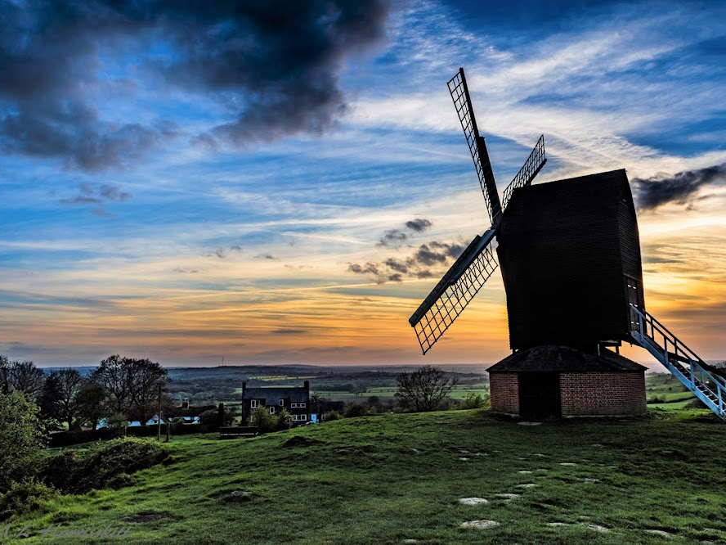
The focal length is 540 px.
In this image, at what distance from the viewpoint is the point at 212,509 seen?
12.7m

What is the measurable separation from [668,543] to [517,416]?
16.0m

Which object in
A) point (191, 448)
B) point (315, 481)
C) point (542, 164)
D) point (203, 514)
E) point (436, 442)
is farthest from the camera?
point (542, 164)

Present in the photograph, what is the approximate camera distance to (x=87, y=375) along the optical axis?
3090 inches

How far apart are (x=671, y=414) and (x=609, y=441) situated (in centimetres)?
779

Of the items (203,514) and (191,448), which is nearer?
(203,514)

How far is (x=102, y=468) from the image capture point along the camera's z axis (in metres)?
20.9

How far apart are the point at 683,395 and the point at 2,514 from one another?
2577 inches

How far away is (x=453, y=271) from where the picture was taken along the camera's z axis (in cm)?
2764

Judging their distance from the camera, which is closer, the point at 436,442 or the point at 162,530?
the point at 162,530

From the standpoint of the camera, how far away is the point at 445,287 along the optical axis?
27.1 metres

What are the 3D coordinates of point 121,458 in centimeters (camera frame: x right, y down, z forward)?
(-930, 717, 2108)

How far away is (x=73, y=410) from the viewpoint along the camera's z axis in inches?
2554

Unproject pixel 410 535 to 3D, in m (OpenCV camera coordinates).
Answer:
(0.85, 4.74, 9.73)

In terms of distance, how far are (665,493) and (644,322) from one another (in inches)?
588

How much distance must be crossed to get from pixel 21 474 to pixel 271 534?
17914 mm

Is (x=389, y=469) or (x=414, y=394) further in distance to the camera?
(x=414, y=394)

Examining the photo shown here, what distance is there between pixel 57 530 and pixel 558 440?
52.2 ft

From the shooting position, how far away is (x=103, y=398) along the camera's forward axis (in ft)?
210

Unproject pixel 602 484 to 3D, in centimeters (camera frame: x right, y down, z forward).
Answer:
(617, 543, 1375)

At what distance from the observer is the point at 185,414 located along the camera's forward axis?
76.7 metres

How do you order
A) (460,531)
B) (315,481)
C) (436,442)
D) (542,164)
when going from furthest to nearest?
(542,164)
(436,442)
(315,481)
(460,531)

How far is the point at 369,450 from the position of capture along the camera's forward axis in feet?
60.9
